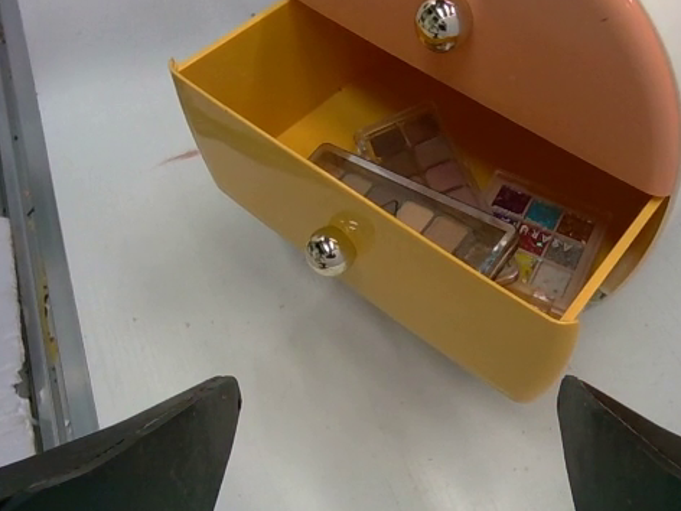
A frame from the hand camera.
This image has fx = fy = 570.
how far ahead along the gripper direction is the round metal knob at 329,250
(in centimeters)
10.6
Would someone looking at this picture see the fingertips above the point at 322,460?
Yes
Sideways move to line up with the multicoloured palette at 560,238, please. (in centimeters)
right by 8.0
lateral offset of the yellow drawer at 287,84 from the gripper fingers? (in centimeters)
left by 7.2
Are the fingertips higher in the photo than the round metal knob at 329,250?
No
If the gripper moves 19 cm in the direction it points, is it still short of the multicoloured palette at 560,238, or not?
No
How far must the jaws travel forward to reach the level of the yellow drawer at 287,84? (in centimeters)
22.9
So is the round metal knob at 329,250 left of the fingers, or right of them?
left
